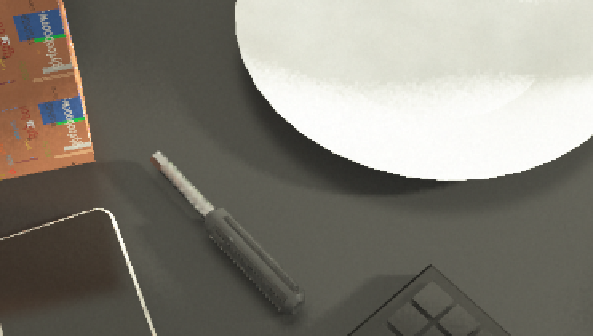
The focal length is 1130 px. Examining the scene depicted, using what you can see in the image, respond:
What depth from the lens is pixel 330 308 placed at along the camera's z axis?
631 mm

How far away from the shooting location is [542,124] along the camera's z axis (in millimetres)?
688

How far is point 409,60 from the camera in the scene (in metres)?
0.728

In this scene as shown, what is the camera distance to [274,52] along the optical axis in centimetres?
71.8

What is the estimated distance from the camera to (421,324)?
1.990 feet

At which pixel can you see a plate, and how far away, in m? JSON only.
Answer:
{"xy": [437, 29], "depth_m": 0.743}
